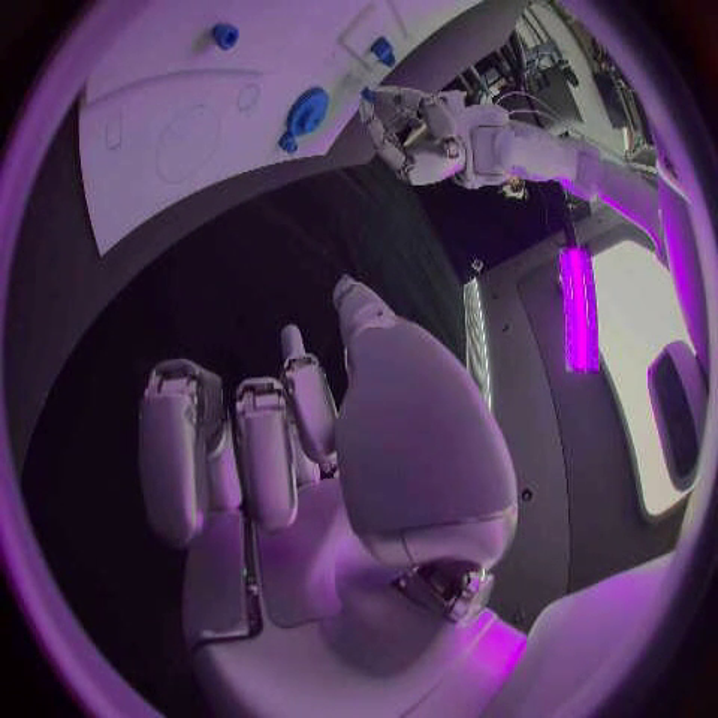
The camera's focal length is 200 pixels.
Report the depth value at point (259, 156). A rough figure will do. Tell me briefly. The scene depth at point (259, 156) is 187 millimeters.
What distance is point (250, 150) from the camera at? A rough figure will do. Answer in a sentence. The distance from the camera to point (250, 150) comes out to 166 millimeters.
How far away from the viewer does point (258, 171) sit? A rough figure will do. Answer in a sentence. The estimated depth of point (258, 171) from the camera is 228 millimeters.
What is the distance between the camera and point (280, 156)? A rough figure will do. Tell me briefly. Point (280, 156) appears at a camera distance of 222 millimeters.
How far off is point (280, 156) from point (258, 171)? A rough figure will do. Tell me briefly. The straight-line distance between point (258, 171) and point (280, 156) is 38 millimeters.
